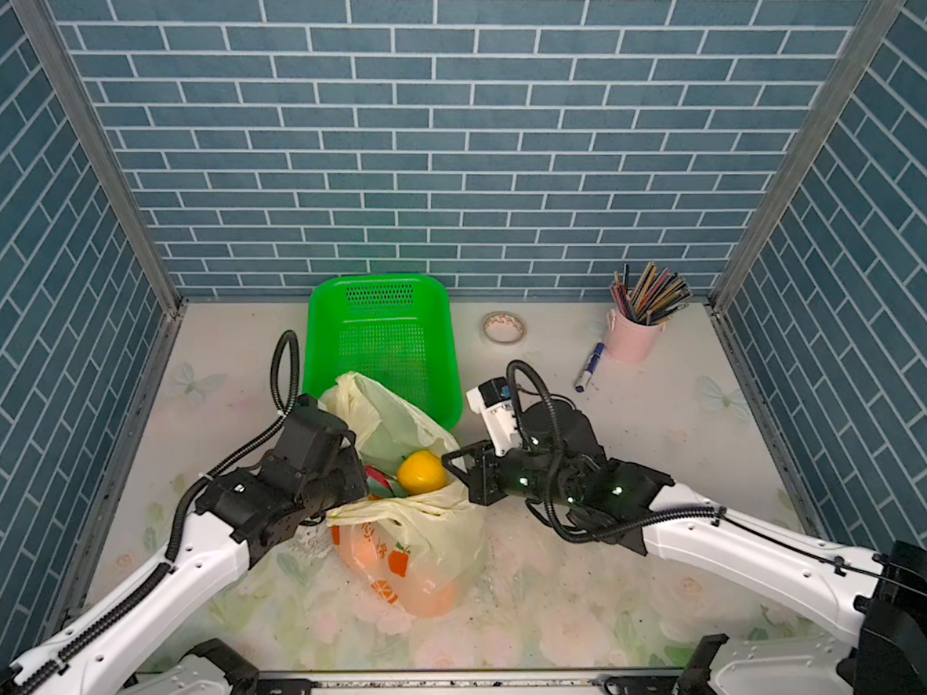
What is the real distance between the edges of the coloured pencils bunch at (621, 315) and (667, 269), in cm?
12.0
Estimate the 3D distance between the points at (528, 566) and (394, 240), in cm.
65.3
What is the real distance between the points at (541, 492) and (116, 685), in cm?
43.4
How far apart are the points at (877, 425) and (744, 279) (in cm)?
43.8
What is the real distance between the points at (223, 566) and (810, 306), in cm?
100.9
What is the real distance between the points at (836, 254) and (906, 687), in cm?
72.3
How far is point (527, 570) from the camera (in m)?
0.875
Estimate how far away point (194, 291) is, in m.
1.257
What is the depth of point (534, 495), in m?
0.667
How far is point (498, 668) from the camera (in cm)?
79.3
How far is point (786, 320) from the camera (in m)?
1.056
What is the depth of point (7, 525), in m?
0.782
